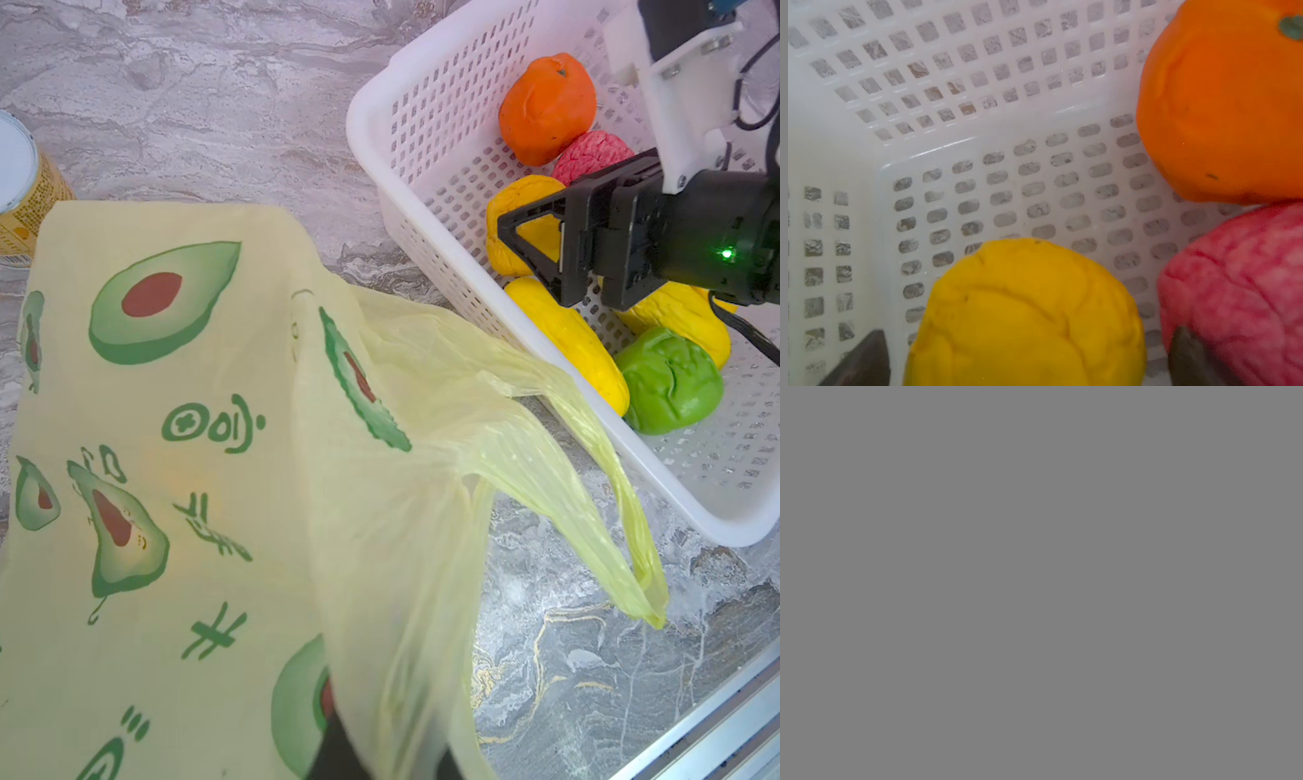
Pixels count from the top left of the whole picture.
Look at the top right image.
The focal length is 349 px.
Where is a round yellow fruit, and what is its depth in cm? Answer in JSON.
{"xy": [1025, 330], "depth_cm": 8.4}
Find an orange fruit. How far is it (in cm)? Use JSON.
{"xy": [1272, 88], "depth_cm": 9.4}
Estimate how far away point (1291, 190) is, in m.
0.100
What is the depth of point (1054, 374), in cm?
8.0
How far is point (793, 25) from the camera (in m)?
0.113
